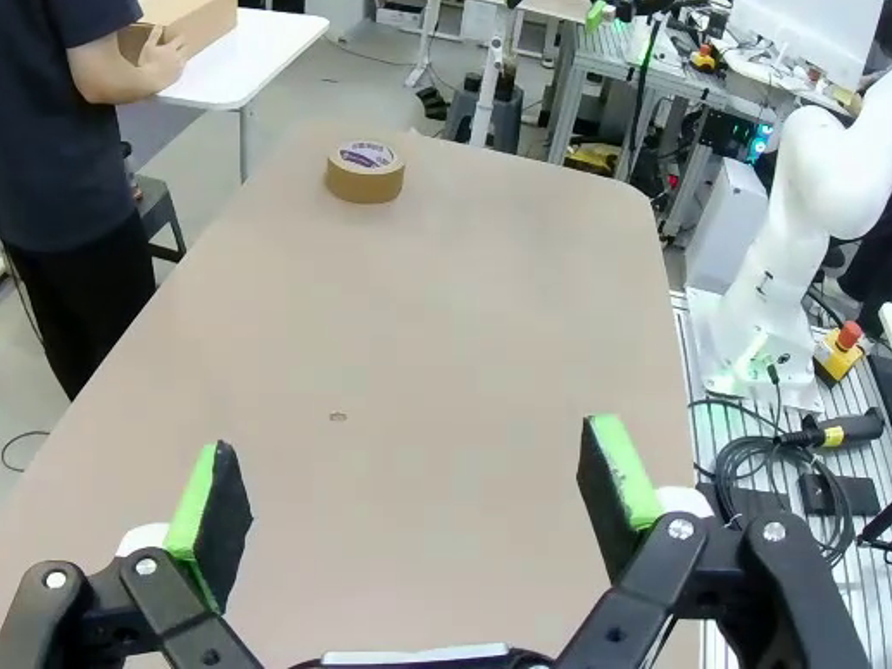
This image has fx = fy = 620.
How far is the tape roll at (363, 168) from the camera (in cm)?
84.3
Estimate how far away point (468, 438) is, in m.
0.56
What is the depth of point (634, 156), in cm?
227.0
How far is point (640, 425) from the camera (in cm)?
57.9
